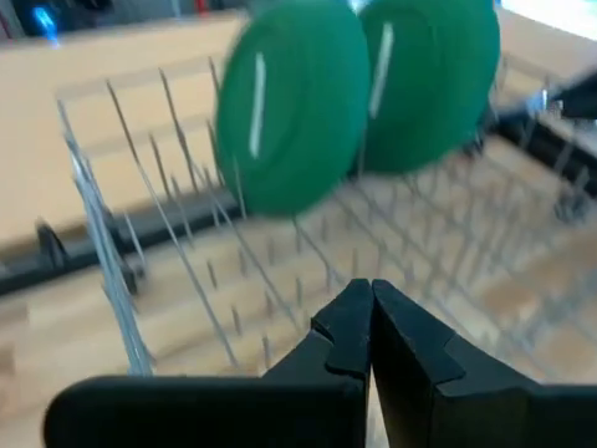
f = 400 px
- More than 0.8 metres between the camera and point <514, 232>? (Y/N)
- N
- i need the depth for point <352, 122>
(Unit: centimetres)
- 34.7 centimetres
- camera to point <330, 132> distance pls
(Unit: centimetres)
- 34.8 centimetres
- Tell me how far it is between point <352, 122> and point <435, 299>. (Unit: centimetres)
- 21.9 centimetres
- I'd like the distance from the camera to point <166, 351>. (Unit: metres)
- 0.400 metres
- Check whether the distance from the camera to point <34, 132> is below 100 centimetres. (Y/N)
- Y
